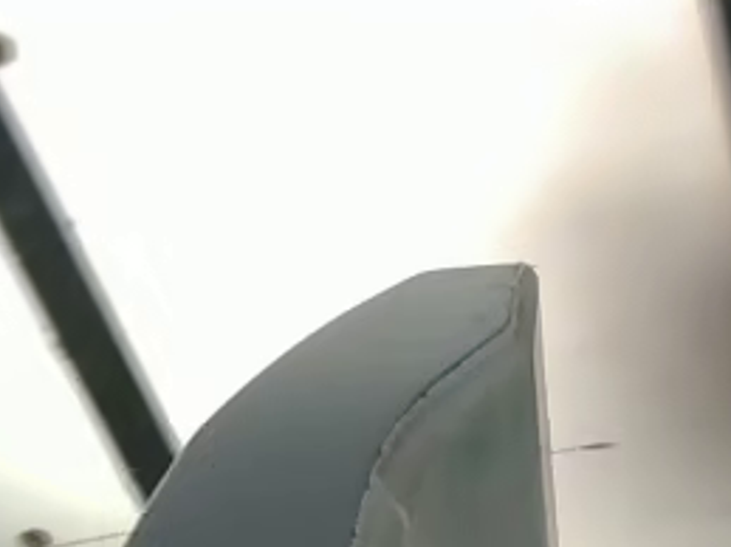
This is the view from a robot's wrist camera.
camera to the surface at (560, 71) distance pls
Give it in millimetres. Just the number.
260
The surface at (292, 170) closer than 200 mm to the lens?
No.
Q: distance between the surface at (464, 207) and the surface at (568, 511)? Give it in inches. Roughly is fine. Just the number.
4
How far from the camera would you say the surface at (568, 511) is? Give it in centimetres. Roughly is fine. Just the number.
31
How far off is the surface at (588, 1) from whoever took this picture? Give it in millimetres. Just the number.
252
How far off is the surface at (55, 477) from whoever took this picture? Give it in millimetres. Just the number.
337
